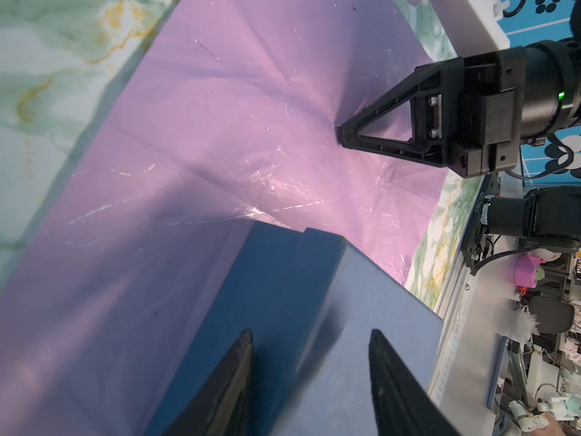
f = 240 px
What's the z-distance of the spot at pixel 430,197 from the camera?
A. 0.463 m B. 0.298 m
B. 0.298 m
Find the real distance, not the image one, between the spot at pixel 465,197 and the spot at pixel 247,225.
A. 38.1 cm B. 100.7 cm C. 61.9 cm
A. 38.1 cm
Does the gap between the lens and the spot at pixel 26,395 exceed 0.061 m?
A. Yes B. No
A. Yes
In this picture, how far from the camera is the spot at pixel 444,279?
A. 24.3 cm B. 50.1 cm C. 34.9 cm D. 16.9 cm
C. 34.9 cm
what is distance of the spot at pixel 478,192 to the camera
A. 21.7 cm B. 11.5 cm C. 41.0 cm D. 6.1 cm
C. 41.0 cm
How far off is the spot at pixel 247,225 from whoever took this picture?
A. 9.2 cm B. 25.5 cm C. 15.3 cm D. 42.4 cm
C. 15.3 cm
